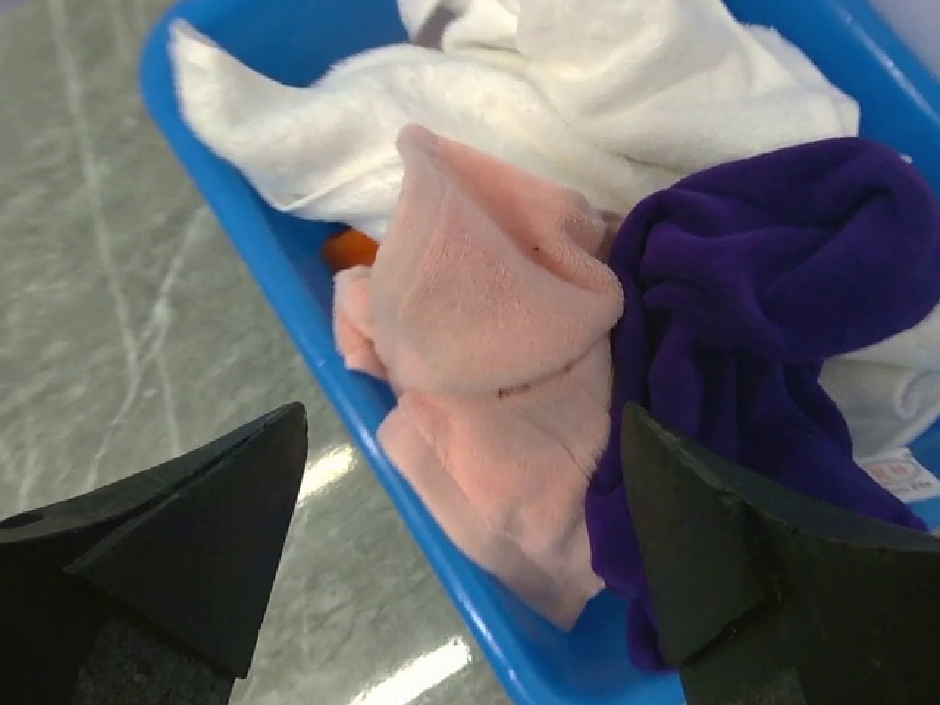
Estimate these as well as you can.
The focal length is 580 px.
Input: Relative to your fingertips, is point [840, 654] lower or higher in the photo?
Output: lower
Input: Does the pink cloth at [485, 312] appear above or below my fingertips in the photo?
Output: above
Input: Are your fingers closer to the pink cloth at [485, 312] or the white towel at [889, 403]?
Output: the pink cloth
